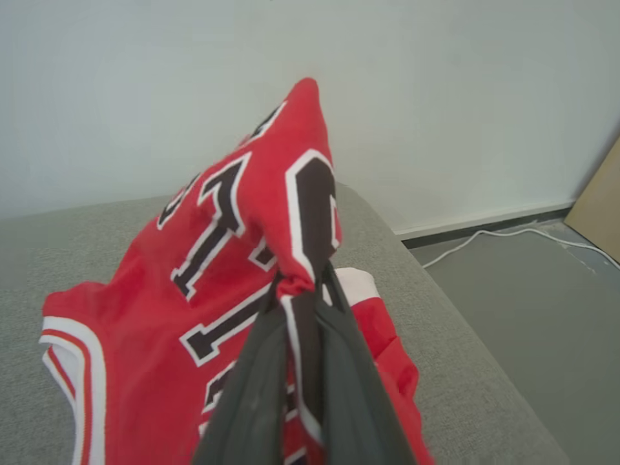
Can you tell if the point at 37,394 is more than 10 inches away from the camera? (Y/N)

N.

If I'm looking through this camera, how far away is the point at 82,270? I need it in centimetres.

Looks like 22.9 centimetres.

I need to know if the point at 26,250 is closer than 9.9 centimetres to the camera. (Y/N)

N.

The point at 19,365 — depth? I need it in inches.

6.8 inches, roughly.

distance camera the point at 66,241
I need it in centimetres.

Roughly 25.1 centimetres from the viewpoint.

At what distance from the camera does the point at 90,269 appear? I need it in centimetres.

Roughly 23.1 centimetres.

